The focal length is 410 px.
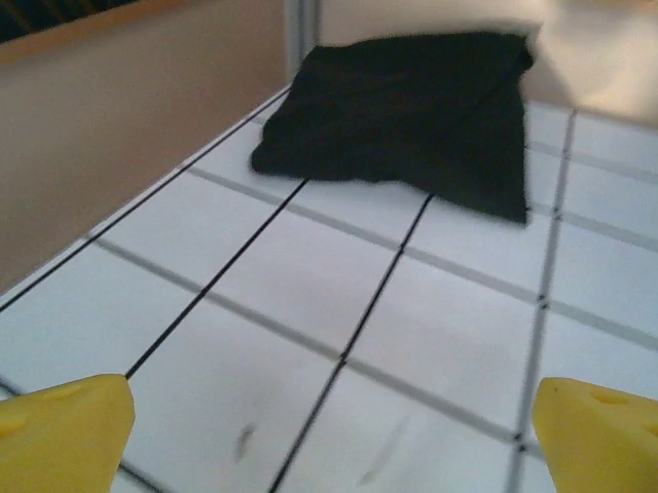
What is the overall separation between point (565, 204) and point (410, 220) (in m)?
0.138

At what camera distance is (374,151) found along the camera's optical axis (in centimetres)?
32.3

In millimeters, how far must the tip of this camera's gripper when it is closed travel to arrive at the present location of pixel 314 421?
127

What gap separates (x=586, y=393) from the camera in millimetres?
80

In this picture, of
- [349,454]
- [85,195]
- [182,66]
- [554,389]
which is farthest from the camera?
[182,66]

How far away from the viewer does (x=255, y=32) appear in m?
0.468

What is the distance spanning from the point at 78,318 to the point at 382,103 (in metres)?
0.286

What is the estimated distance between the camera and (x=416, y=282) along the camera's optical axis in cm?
27.4

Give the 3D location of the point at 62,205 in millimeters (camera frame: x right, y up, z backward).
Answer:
(-203, 33, -308)

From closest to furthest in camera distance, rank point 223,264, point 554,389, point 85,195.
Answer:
point 554,389 → point 223,264 → point 85,195

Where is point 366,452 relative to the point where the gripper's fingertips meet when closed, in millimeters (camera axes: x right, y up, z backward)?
(18, -66, -105)

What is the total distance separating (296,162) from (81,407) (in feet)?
0.906

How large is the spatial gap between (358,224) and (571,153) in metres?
0.243

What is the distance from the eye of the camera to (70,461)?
7.4 cm

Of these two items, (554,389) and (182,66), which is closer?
(554,389)

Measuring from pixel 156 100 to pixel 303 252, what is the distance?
21.0 cm

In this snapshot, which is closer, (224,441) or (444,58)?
(224,441)

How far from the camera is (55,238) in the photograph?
30.5 centimetres

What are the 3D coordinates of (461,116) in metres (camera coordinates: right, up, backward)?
(0.117, 0.115, -0.353)

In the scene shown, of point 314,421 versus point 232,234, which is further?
point 232,234

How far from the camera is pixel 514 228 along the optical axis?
0.316 m

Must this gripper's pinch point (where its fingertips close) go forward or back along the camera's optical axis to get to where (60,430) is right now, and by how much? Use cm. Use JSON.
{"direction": "back", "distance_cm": 2.3}

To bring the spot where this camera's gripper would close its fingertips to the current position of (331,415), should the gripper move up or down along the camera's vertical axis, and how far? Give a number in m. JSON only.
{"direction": "down", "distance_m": 0.052}

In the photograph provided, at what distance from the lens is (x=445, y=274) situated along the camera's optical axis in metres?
0.281

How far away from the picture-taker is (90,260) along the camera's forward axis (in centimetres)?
27.6

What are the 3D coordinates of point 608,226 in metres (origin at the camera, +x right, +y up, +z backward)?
(0.226, 0.018, -0.323)

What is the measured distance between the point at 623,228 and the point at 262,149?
29.8cm
